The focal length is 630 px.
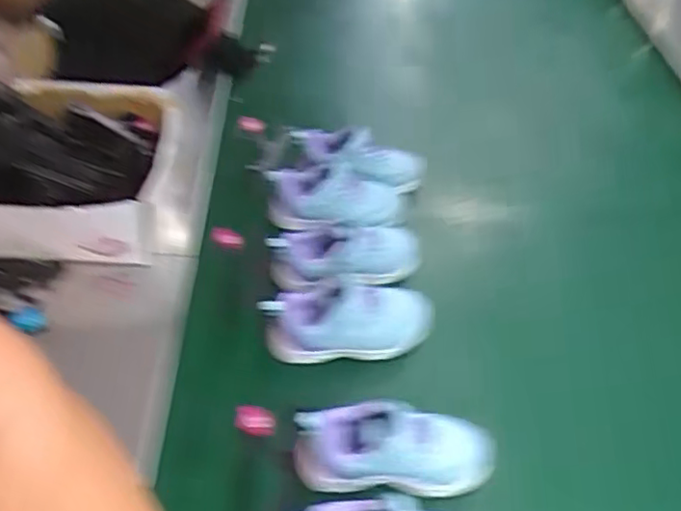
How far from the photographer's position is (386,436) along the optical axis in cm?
50.0

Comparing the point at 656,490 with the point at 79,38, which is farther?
the point at 79,38

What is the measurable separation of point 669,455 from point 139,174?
671mm

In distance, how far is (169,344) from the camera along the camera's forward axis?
706 mm

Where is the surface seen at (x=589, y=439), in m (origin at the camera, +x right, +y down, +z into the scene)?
(0.292, 0.215, 0.746)

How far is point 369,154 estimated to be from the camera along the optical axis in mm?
767

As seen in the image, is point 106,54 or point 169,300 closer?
point 169,300

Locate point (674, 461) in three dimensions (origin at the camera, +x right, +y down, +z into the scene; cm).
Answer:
(37.7, 23.2, 71.7)

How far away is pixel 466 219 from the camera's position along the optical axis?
803 mm

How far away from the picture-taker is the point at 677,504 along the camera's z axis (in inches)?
27.86

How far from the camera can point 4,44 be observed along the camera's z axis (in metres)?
1.128

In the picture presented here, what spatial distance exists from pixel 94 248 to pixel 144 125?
0.559 ft

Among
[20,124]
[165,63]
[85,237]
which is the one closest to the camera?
[85,237]

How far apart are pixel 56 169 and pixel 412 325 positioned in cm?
38.4

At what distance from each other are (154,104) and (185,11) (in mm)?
261

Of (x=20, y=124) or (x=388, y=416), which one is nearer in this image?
(x=388, y=416)

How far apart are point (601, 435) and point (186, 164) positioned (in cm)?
58.8

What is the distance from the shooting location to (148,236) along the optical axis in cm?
66.4

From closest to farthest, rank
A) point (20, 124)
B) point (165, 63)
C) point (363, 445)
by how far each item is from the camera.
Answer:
point (363, 445) → point (20, 124) → point (165, 63)

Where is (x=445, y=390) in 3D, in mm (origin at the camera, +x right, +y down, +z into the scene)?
(125, 161, 755)

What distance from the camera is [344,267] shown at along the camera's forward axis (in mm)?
667

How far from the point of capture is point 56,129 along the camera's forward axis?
70.0 centimetres

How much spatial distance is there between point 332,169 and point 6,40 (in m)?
0.741
